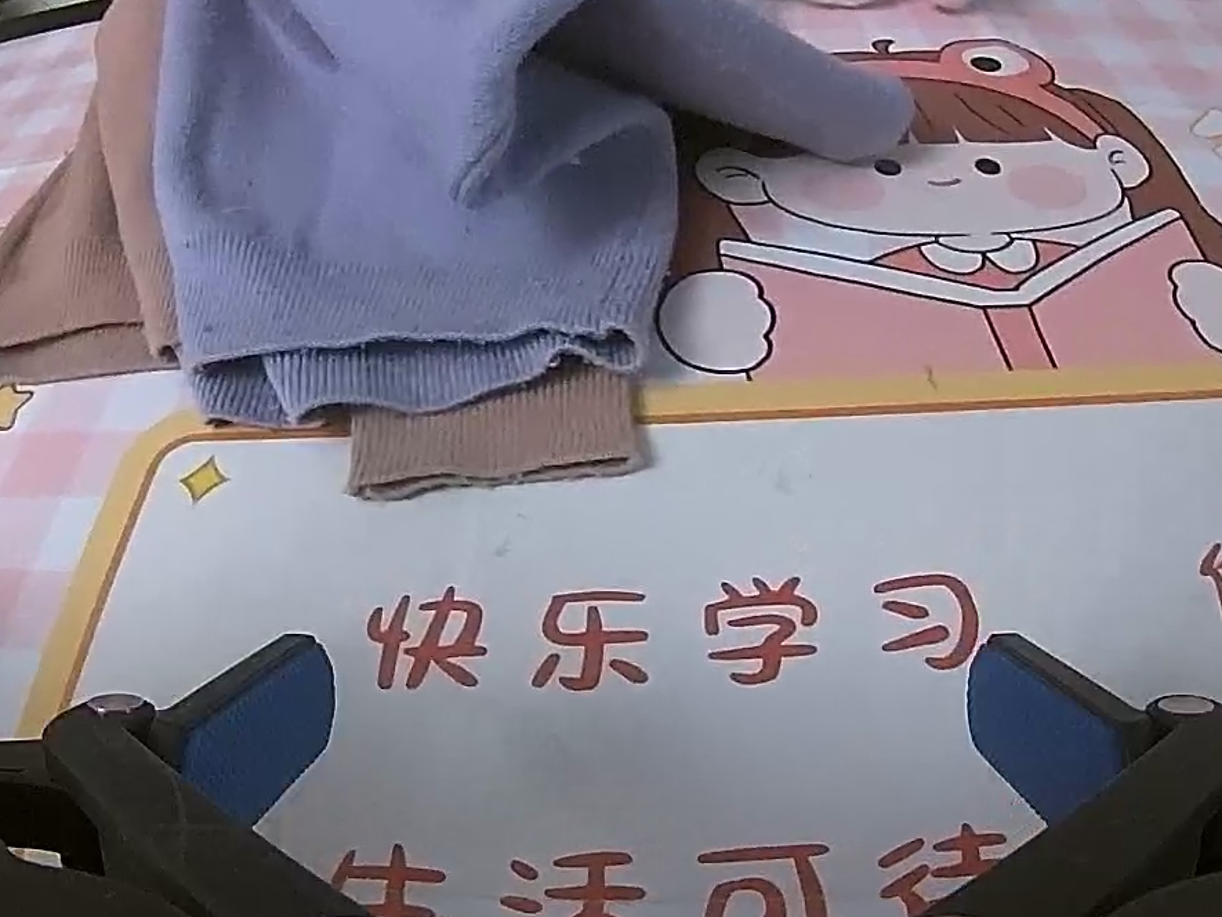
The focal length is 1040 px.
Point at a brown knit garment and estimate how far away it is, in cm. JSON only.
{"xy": [84, 252], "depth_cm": 32.0}
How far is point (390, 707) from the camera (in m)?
0.210
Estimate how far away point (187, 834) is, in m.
0.064
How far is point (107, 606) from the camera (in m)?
0.232
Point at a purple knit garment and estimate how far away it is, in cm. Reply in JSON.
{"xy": [402, 199], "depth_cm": 31.0}
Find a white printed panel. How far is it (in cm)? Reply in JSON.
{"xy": [1094, 528], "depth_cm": 23.1}
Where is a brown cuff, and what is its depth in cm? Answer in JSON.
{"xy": [492, 446], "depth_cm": 25.5}
